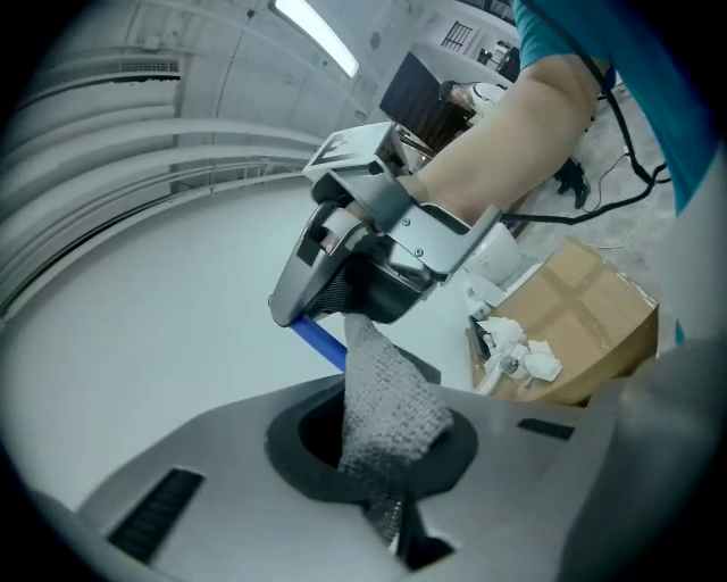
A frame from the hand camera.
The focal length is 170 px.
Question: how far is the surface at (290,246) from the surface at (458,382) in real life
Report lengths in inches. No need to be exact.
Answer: Close to 44 in.

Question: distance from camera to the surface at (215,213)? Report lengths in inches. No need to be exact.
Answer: Depth: 32 in.

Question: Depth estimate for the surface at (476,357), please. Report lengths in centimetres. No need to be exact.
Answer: Estimated at 77 cm.

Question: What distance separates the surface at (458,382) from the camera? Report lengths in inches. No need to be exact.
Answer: 27 in.

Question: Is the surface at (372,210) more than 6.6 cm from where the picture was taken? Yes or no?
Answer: yes

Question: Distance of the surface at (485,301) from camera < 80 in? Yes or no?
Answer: yes

